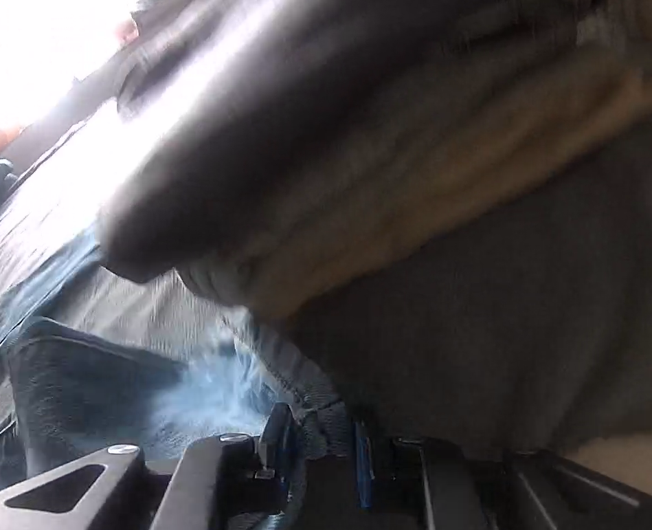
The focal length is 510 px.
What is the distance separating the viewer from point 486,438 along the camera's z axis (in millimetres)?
146

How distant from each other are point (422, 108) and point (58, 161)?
1198 millimetres

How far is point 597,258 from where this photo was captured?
16.2cm

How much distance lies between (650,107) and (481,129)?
0.09 meters

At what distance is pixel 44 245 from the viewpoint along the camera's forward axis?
23.13 inches

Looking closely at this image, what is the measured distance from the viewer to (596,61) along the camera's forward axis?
18.8cm

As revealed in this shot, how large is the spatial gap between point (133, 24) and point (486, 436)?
2.72 m

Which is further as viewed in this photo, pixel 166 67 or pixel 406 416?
pixel 166 67

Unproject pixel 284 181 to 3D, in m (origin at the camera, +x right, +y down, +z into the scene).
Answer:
(-0.014, -0.029, 0.174)

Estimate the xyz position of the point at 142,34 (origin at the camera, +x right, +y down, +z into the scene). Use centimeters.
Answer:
(-85.0, -108.6, 211.7)

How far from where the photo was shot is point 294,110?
0.16m

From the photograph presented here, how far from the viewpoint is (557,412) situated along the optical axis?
0.14m

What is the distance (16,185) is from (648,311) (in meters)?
1.69

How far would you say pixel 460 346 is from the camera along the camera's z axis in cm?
16.8

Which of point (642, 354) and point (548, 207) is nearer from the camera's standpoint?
point (642, 354)

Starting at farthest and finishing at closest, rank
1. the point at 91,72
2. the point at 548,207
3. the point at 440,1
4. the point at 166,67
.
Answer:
the point at 91,72 > the point at 166,67 > the point at 548,207 > the point at 440,1

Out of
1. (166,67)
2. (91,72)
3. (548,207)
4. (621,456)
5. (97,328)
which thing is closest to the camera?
(621,456)

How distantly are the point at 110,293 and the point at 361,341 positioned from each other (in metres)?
0.22

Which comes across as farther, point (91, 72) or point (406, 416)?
point (91, 72)

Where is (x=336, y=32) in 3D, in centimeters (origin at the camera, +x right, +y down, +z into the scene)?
(0.4, -8.0, 16.3)

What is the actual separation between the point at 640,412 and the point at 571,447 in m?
0.02

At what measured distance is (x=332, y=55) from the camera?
160 mm

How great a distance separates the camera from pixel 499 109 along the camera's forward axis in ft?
0.62
